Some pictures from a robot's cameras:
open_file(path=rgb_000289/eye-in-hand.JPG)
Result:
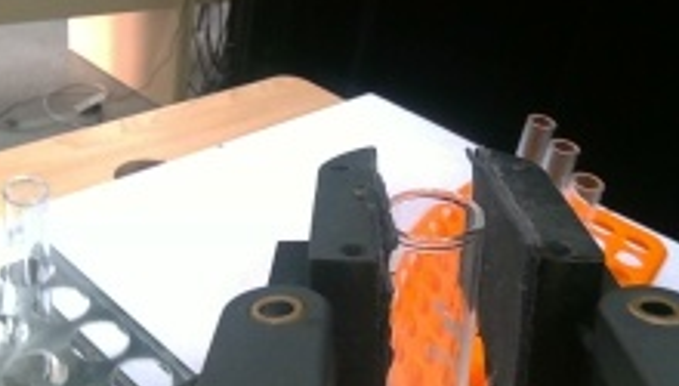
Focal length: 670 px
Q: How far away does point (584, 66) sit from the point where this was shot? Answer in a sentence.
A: Point (584, 66) is at a depth of 112.9 centimetres.
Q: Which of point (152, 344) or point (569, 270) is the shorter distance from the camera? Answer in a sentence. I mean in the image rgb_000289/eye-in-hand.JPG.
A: Looking at point (152, 344) and point (569, 270), the camera sits closer to point (569, 270).
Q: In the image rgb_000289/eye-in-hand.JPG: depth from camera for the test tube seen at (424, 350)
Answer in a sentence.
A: The camera is separated from the test tube seen at (424, 350) by 9.0 centimetres.
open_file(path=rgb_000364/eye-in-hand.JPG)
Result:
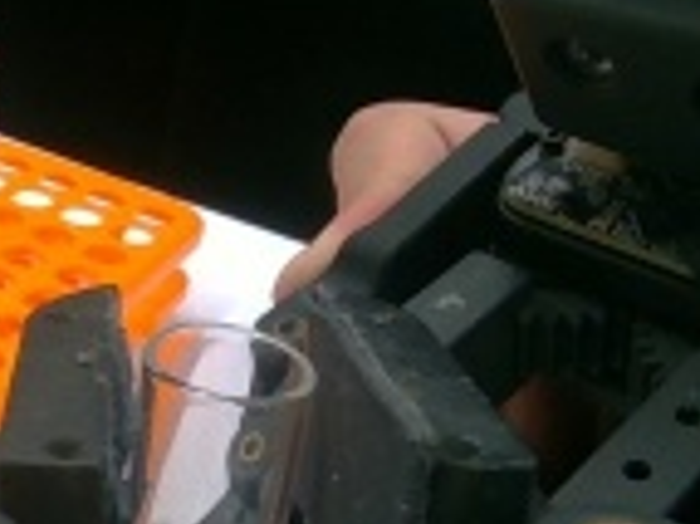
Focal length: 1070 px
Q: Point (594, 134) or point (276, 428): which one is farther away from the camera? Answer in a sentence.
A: Checking point (594, 134) against point (276, 428), the farther from the camera turns out to be point (594, 134).
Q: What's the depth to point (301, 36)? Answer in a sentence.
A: Seen from the camera, point (301, 36) lies at a depth of 115.5 centimetres.
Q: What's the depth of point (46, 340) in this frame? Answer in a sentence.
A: Point (46, 340) has a depth from the camera of 9.5 centimetres.
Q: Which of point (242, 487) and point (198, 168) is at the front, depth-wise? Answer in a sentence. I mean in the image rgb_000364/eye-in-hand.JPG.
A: Of point (242, 487) and point (198, 168), the shallower in depth is point (242, 487).
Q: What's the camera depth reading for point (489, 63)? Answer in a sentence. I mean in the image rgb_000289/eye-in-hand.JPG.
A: The picture puts point (489, 63) at a depth of 125.2 centimetres.
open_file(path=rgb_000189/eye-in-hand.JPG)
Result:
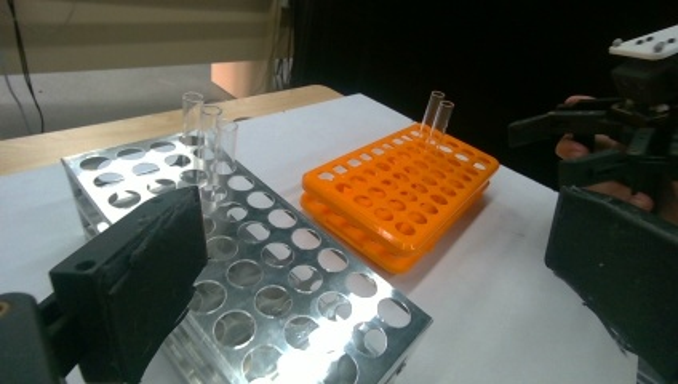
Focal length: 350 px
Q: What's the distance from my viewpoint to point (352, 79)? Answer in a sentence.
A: The distance between the lens and point (352, 79) is 149.6 centimetres.
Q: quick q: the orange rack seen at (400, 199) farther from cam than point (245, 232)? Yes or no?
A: Yes.
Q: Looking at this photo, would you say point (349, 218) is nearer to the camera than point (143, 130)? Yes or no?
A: Yes.
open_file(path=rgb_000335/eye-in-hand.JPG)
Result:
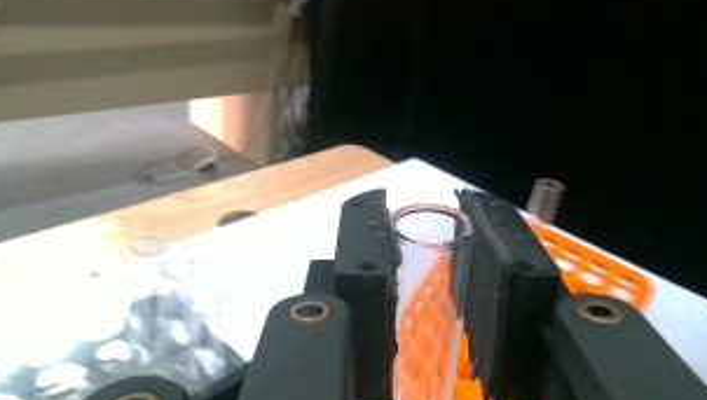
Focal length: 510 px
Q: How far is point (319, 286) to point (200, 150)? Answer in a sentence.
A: The distance separating point (319, 286) and point (200, 150) is roughly 211.1 centimetres.
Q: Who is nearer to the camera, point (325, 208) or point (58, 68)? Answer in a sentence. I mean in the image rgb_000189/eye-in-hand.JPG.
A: Between point (325, 208) and point (58, 68), the lens is nearest to point (325, 208).
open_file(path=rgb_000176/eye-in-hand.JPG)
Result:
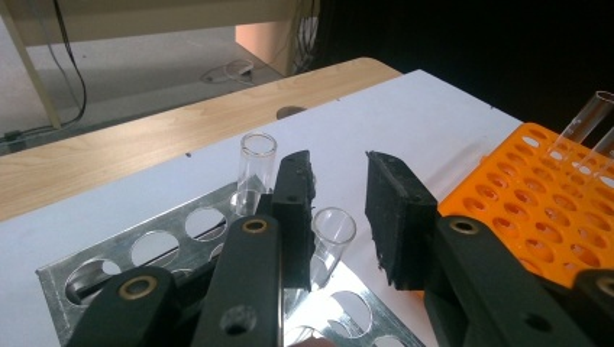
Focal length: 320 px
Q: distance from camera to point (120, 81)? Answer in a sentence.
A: The depth of point (120, 81) is 160.1 centimetres.
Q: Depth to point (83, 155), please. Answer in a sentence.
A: The depth at point (83, 155) is 29.1 centimetres.
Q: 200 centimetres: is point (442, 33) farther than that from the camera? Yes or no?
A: No.
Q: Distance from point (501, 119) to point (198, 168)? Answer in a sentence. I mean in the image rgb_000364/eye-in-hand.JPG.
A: Measured in 3D, the distance from point (198, 168) to point (501, 119) is 109.2 centimetres.
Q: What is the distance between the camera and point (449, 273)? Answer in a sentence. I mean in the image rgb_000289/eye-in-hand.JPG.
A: Point (449, 273) appears at a camera distance of 8.8 centimetres.
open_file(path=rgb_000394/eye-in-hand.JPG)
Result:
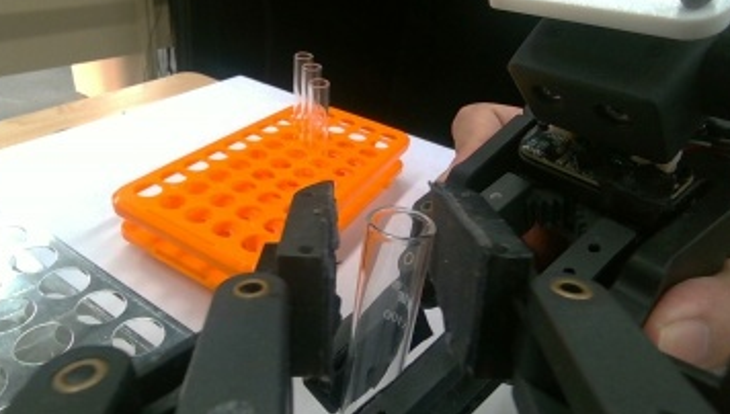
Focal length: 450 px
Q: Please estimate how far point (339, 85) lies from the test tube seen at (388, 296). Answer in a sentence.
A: The actual distance between point (339, 85) and the test tube seen at (388, 296) is close to 126.4 centimetres.
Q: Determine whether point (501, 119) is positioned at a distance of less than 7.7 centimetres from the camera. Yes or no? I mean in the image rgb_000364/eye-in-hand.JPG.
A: No.
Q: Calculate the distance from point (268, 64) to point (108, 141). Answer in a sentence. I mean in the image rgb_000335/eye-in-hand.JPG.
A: The direct distance between point (268, 64) and point (108, 141) works out to 75.9 centimetres.
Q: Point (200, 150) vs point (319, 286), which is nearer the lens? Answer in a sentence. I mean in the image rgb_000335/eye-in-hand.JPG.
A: Depth-wise, of point (200, 150) and point (319, 286), the nearer is point (319, 286).
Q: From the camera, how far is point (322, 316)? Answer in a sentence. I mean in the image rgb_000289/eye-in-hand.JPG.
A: The distance from the camera to point (322, 316) is 7.2 centimetres.
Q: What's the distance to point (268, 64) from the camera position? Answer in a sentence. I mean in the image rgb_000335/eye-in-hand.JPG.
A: The depth at point (268, 64) is 182.5 centimetres.
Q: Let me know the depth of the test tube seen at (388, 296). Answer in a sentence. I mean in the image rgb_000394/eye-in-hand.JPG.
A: The test tube seen at (388, 296) lies at roughly 9.2 centimetres from the camera.
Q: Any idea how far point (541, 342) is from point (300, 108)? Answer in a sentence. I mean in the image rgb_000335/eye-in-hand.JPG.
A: A string stretched from point (541, 342) to point (300, 108) would measure 179.2 centimetres.
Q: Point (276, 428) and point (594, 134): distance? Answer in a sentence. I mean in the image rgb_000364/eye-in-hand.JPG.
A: In the real scene, point (276, 428) and point (594, 134) are separated by 7.2 centimetres, point to point.
